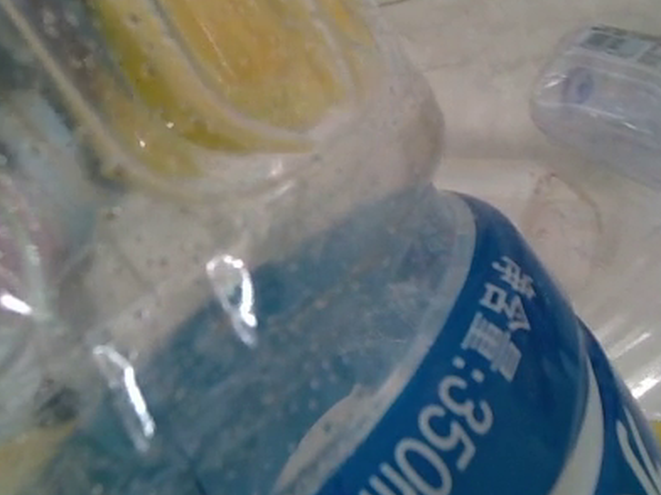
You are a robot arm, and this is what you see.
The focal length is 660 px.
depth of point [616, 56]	246 mm
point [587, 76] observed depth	254 mm
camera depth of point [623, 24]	314 mm
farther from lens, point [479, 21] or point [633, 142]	Point [479, 21]
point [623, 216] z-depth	277 mm
